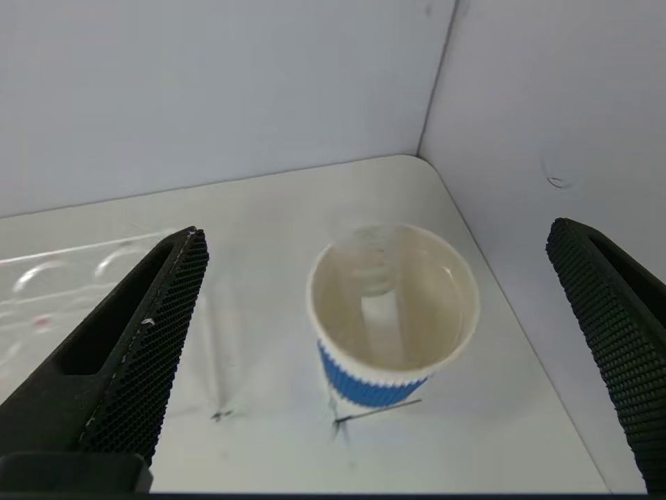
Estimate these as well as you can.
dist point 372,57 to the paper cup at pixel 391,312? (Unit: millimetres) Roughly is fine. Roughly 188 mm
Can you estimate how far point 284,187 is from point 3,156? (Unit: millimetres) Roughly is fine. Roughly 184 mm
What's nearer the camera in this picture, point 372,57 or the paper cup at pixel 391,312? The paper cup at pixel 391,312
